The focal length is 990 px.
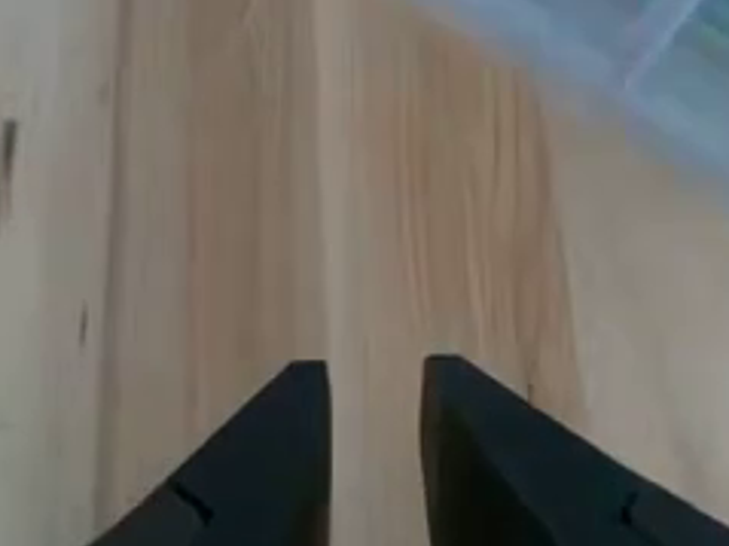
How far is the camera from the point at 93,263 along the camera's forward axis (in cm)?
14.3

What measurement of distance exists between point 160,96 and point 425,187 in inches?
1.86

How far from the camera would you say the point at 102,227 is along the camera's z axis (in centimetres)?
14.6

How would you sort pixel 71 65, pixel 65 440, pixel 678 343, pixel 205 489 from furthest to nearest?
pixel 678 343
pixel 71 65
pixel 65 440
pixel 205 489

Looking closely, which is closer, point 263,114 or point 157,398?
point 157,398

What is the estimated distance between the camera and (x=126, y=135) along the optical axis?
153 mm

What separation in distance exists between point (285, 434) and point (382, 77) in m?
0.10

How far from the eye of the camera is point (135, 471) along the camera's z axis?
0.437 ft

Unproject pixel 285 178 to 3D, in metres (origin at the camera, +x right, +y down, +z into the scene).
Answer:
(-0.013, -0.015, 0.160)

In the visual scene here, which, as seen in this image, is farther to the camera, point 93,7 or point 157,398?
point 93,7

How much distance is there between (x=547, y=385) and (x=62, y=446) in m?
0.08

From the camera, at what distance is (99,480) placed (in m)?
0.13

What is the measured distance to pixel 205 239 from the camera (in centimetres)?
15.1

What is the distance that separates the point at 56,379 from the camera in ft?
0.44

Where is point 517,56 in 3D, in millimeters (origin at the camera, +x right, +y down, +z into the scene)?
(29, -41, 189)

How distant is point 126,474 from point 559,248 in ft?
0.28

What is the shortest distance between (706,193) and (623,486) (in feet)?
0.42

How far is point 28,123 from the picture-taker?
148 millimetres

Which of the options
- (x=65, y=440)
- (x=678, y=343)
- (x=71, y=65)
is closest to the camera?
(x=65, y=440)

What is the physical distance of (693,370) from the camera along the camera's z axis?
0.17 meters

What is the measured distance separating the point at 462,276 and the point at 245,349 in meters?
0.04

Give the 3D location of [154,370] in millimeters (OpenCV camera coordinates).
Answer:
(-30, 14, 139)
